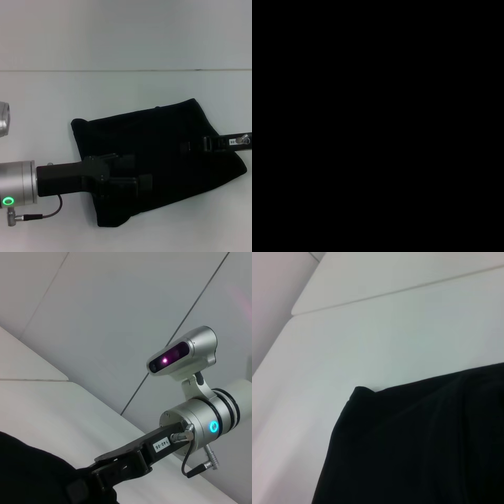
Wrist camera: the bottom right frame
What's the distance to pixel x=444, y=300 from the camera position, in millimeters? ~392 mm
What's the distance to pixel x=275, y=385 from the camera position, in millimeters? ~597 mm
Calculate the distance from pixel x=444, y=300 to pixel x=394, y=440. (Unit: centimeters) ~18.9 cm
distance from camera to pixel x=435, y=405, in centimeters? ~30.0 cm
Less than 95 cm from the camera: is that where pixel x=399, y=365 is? yep
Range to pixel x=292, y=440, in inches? ~17.9 in
